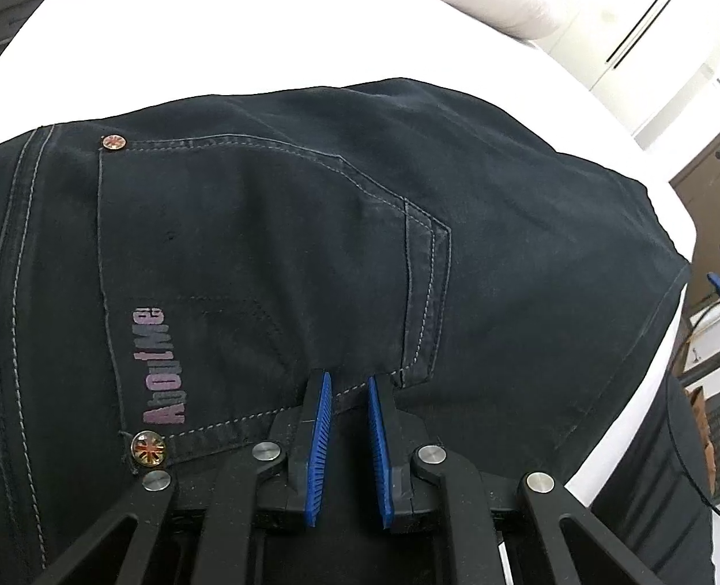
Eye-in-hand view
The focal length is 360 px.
From the viewpoint of this photo, the point at 504,408 is 15.6 centimetres away.
The nearer to the camera, of the point at 239,479 and the point at 528,455, is the point at 239,479.
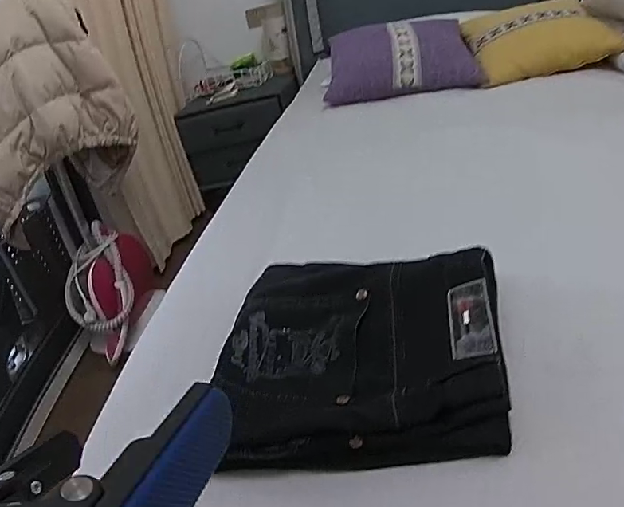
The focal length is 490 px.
From the viewpoint of this photo, the point at 205,178 is 204.5 centimetres away.
The nearer to the camera, of the point at 96,205 and the point at 316,343, is the point at 316,343.
